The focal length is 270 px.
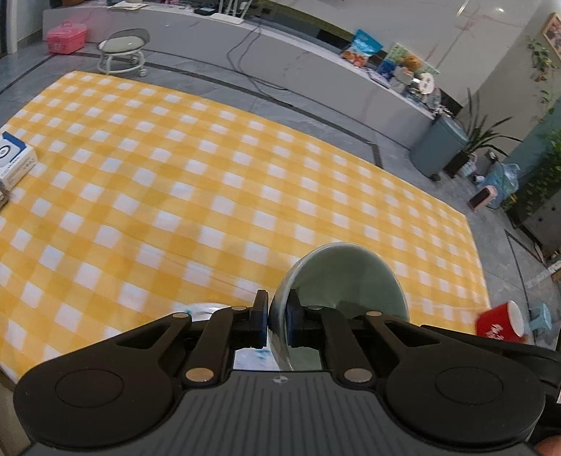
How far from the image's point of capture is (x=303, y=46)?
4.256 ft

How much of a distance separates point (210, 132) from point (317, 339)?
428 mm

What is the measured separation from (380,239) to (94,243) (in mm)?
433

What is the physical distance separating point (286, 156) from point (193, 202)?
0.200 meters

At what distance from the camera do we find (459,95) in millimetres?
1462

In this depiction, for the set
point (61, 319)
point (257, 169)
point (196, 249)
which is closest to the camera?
point (61, 319)

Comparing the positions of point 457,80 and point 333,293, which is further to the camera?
point 457,80

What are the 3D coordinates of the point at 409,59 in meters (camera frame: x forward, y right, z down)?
(1.334, 0.818, -1.077)

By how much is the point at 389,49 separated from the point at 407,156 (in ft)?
2.380

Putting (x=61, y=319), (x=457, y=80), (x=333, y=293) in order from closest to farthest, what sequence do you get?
(x=333, y=293), (x=61, y=319), (x=457, y=80)

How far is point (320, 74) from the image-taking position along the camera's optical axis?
1379 mm

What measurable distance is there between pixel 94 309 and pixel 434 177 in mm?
1806

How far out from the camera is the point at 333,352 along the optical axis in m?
0.069

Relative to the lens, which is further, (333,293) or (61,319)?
(61,319)

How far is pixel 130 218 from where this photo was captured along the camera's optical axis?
0.302 m

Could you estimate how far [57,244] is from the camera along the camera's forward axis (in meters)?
0.242

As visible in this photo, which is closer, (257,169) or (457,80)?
(257,169)

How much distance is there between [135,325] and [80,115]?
392 millimetres

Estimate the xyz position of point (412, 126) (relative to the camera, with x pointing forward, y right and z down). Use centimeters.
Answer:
(152.6, 85.8, -66.2)

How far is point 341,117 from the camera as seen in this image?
5.008 ft

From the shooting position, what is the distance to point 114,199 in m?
0.305

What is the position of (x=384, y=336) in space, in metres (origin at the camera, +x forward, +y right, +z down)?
(0.076, 0.033, 0.034)

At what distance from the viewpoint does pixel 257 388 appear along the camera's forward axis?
0.055 m
